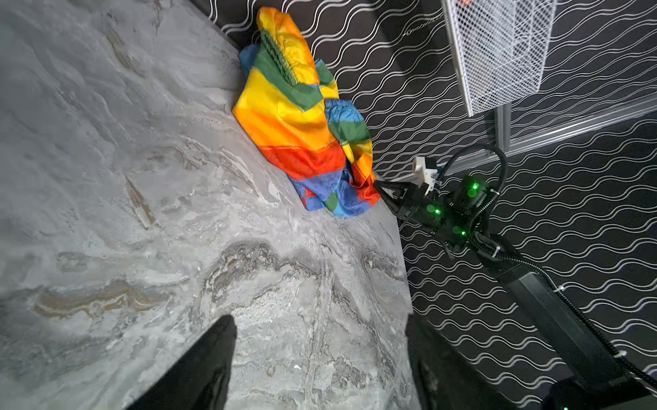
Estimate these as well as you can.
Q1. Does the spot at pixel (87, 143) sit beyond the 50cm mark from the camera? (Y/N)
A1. N

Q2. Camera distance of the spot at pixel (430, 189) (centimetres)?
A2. 48cm

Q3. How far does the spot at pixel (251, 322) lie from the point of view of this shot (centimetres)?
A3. 29cm

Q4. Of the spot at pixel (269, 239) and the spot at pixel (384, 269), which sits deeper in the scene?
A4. the spot at pixel (384, 269)

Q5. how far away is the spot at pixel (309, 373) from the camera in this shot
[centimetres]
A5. 34cm

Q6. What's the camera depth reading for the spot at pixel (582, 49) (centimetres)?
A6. 50cm

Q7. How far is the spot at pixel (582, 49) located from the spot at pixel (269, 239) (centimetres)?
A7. 76cm

